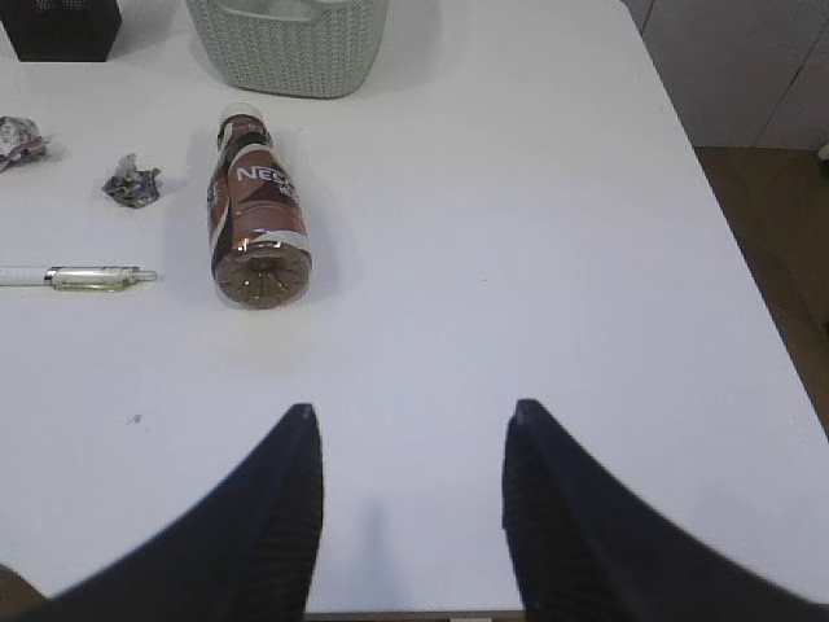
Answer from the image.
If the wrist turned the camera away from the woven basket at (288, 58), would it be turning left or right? right
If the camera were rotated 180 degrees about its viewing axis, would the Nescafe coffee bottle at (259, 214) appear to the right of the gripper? yes
